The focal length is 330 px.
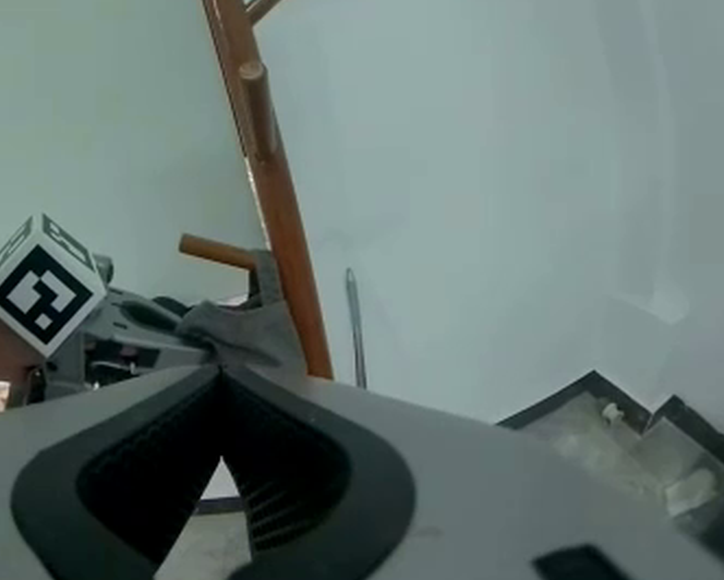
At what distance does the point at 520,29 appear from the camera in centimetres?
60.4

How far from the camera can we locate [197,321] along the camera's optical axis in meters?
0.274

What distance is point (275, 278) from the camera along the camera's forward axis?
293 millimetres

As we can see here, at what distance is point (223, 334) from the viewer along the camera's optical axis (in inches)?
11.14

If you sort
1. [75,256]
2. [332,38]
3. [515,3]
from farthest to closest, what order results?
[515,3] → [332,38] → [75,256]

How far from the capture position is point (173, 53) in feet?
1.786

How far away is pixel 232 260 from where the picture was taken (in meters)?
0.281

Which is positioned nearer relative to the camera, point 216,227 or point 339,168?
point 339,168

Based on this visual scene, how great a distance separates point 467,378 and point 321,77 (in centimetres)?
84.0

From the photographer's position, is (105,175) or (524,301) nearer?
(105,175)

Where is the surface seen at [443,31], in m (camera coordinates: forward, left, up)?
(0.553, -0.201, 0.483)

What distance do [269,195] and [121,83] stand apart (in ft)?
2.201

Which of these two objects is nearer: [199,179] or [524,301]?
[199,179]

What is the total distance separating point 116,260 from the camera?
0.728m

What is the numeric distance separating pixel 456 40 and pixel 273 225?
59.4 cm

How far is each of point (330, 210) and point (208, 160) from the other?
1.161ft

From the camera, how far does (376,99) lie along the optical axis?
56.6 centimetres

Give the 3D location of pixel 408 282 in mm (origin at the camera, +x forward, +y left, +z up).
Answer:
(763, -102, 15)

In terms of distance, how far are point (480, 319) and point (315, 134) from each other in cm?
61.2

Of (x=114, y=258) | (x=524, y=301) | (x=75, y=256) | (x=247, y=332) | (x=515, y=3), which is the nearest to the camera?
(x=75, y=256)

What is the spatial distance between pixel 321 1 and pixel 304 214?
1.331ft

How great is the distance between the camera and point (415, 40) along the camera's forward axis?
0.542 metres

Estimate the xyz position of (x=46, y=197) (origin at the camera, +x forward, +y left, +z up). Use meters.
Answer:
(0.573, 0.803, 0.198)
